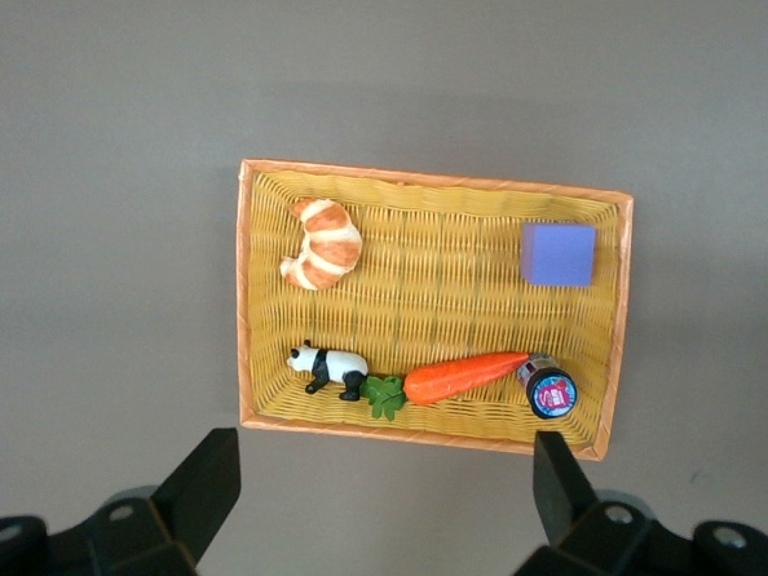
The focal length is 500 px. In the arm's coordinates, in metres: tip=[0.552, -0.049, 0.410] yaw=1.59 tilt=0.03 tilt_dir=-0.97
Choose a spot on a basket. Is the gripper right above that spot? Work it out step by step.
Basket: at (435, 292)
Where the gripper would land: (416, 289)
Gap right in the picture ≈ 0.020 m
Gap up in the picture ≈ -0.003 m
Picture right, in the arm's axes = (cos(yaw), sin(yaw)) = (cos(1.59), sin(1.59)) = (-0.019, 1.000)
Picture up, in the arm's axes = (-sin(yaw), cos(yaw)) = (-1.000, -0.019)
Move = gap right × picture right + gap up × picture up = 0.020 × (-0.019, 1.000) + (-0.003) × (-1.000, -0.019) = (0.003, 0.020) m
New position = tip + move = (0.552, -0.049) + (0.003, 0.020) = (0.555, -0.029) m
Distance to move = √(0.003² + 0.020²) = 0.02022 m
Lined up (within 0.02 m)? 0.02022 ≥ 0.02, so no
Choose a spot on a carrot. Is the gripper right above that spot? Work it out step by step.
Carrot: at (429, 382)
Where the gripper would land: (416, 289)
Gap right in the picture ≈ 0.013 m
Gap up in the picture ≈ -0.100 m
Picture right, in the arm's axes = (cos(yaw), sin(yaw)) = (cos(1.59), sin(1.59)) = (-0.019, 1.000)
Picture up, in the arm's axes = (-sin(yaw), cos(yaw)) = (-1.000, -0.019)
Move = gap right × picture right + gap up × picture up = 0.013 × (-0.019, 1.000) + (-0.100) × (-1.000, -0.019) = (0.100, 0.015) m
New position = tip + move = (0.552, -0.049) + (0.100, 0.015) = (0.652, -0.034) m
Distance to move = √(0.100² + 0.015²) = 0.101 m
Lined up (within 0.02 m)? 0.101 ≥ 0.02, so no
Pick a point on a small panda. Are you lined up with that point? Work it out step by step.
Small panda: at (329, 366)
Where the gripper would land: (416, 289)
Gap right in the picture ≈ -0.099 m
Gap up in the picture ≈ -0.080 m
Picture right, in the arm's axes = (cos(yaw), sin(yaw)) = (cos(1.59), sin(1.59)) = (-0.019, 1.000)
Picture up, in the arm's axes = (-sin(yaw), cos(yaw)) = (-1.000, -0.019)
Move = gap right × picture right + gap up × picture up = -0.099 × (-0.019, 1.000) + (-0.080) × (-1.000, -0.019) = (0.082, -0.097) m
New position = tip + move = (0.552, -0.049) + (0.082, -0.097) = (0.634, -0.146) m
Distance to move = √(0.082² + (-0.097)²) = 0.127 m
Lined up (within 0.02 m)? 0.127 ≥ 0.02, so no
